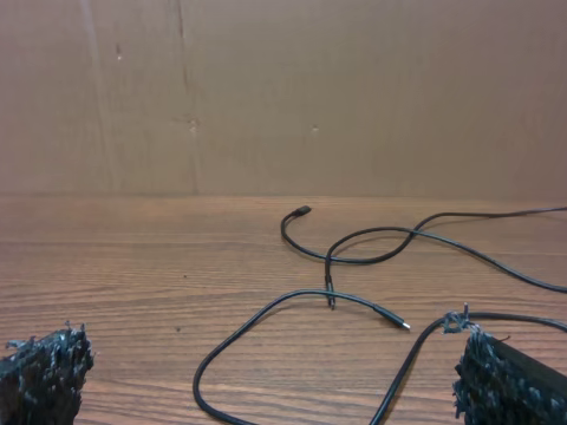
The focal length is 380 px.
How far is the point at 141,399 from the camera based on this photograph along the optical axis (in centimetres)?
29.1

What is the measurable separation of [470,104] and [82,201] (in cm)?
63.0

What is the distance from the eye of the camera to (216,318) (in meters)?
0.373

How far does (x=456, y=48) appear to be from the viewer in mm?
532

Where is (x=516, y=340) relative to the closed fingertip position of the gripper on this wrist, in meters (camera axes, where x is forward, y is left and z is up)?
(0.248, -0.210, -0.080)

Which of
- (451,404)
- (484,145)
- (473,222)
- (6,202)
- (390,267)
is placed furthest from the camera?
(6,202)

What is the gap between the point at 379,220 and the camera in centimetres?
55.6

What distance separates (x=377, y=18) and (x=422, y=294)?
371 mm

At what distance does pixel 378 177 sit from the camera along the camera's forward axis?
2.032ft

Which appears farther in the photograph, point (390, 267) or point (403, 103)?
point (403, 103)

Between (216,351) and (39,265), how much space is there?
0.277m

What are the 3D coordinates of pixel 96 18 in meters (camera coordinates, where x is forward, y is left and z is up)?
(0.540, 0.269, 0.279)

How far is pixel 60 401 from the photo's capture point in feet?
0.272

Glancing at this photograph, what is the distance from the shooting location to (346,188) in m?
0.630

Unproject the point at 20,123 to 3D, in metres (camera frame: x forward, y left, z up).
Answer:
(0.611, 0.428, 0.145)

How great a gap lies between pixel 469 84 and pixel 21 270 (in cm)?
64.1

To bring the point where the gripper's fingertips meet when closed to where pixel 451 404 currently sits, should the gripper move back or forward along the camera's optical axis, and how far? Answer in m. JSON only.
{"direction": "forward", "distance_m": 0.191}

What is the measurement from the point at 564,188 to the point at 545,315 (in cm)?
33.8

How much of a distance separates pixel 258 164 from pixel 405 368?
39.6cm

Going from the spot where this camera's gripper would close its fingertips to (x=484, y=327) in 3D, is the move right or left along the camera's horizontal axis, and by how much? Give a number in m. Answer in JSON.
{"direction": "right", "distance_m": 0.189}

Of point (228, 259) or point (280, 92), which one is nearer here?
point (228, 259)

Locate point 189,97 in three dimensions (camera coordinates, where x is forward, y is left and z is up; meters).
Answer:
(0.581, 0.143, 0.176)

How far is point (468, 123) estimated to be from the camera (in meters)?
0.575

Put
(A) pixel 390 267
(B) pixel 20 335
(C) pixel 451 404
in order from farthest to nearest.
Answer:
(A) pixel 390 267
(B) pixel 20 335
(C) pixel 451 404

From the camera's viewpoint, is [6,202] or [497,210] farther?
[6,202]

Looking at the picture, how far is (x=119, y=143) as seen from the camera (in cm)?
61.7

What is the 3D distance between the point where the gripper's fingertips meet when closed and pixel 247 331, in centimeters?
27.5
